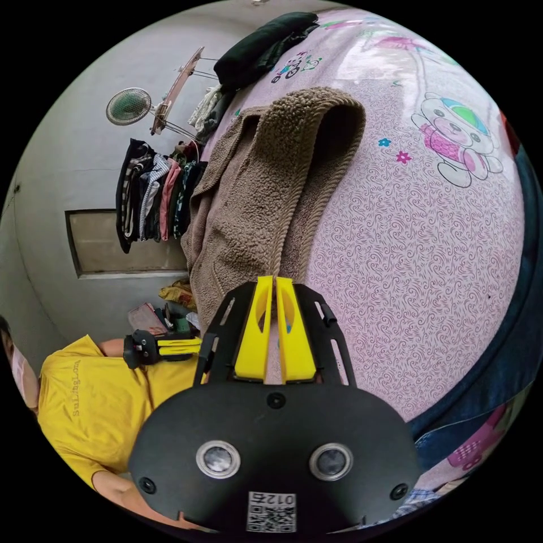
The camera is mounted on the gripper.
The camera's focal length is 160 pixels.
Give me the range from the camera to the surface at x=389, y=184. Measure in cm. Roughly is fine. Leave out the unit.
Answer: 11
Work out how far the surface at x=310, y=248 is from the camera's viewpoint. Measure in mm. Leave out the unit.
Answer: 180
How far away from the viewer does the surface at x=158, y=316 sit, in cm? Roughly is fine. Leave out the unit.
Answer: 184
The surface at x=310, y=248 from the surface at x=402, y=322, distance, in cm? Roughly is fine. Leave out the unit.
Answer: 12
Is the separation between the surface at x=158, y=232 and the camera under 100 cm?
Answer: yes
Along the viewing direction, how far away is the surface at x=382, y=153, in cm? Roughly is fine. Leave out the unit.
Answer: 11
